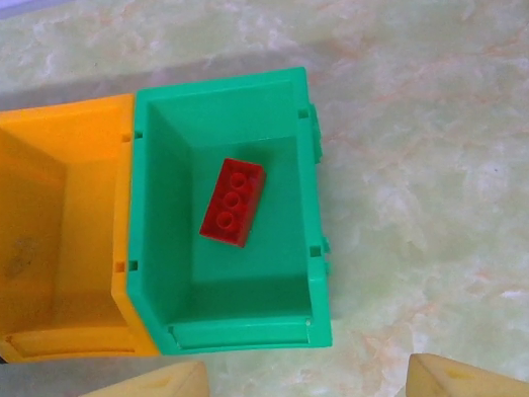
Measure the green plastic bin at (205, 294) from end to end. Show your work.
Actual span ≈ 18.2 cm
Edge pixels: (218, 80), (232, 348)
Span in the image = √((232 − 218)² + (348 − 80)²) = 268 px
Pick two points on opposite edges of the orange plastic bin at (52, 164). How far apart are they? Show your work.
Actual span ≈ 18.2 cm
Edge pixels: (43, 107), (67, 357)
Span in the image = √((67 − 43)² + (357 − 107)²) = 251 px
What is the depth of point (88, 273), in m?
0.328
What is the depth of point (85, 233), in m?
0.337
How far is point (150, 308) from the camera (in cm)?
24.5
